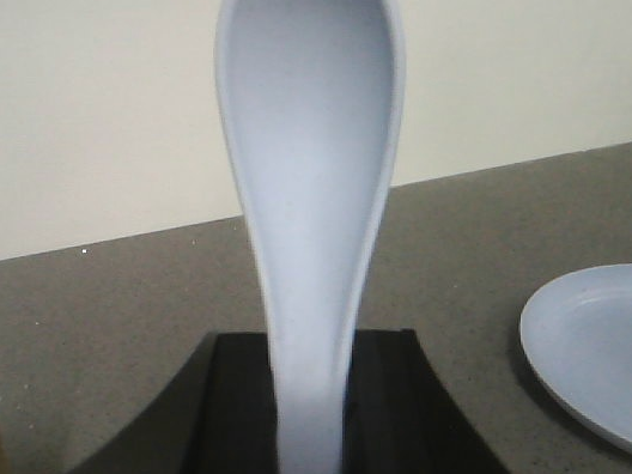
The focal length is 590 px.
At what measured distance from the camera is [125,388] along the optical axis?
19.29 inches

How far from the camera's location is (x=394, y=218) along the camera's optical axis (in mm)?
715

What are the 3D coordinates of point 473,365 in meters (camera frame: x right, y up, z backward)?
(0.124, -0.102, -0.474)

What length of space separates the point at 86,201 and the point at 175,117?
14.8 centimetres

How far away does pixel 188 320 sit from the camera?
56.6 cm

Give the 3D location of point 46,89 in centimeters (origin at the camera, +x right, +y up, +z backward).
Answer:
(-29.5, 16.2, -64.7)

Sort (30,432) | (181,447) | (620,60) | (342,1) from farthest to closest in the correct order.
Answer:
(620,60) > (30,432) > (342,1) > (181,447)

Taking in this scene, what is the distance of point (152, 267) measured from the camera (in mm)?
665

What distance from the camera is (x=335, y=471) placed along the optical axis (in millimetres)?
95

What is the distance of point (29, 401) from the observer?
1.593 feet

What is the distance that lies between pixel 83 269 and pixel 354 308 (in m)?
0.631

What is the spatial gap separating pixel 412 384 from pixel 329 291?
0.069 ft

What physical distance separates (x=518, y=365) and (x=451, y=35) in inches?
17.18

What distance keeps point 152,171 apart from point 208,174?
0.220ft

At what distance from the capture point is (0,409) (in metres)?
0.479

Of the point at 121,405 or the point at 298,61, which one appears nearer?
the point at 298,61

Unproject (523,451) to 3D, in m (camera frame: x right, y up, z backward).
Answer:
(0.136, -0.141, -0.398)

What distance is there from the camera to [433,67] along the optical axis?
745 mm

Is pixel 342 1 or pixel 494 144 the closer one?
pixel 342 1

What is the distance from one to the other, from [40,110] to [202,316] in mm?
304

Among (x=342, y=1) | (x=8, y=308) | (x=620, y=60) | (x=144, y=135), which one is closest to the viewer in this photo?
(x=342, y=1)

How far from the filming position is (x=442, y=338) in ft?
1.670
